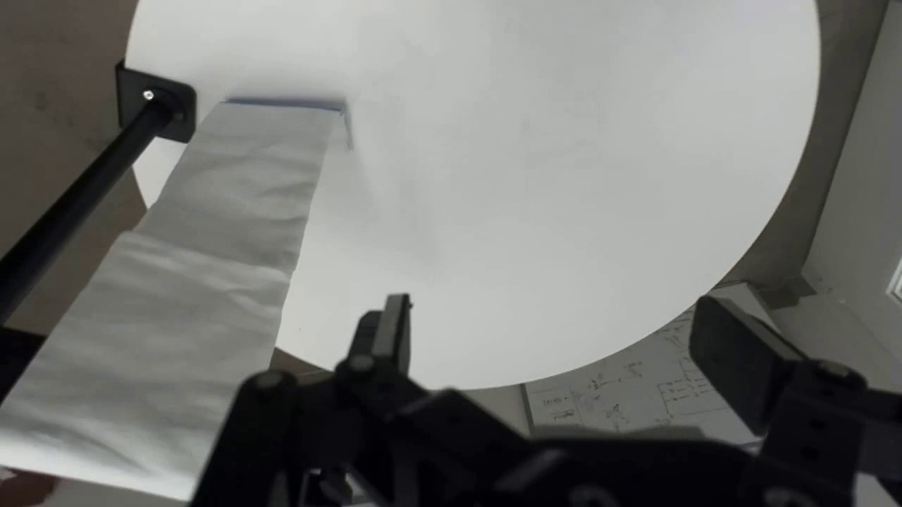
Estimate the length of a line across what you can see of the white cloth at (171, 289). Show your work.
Real size ≈ 15.7 cm
Edges: (109, 252), (272, 349)
Size in the image = √((272 − 109)² + (349 − 252)²) = 190 px
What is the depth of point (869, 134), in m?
1.44
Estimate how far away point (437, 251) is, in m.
0.79
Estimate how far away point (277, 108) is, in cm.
63.6
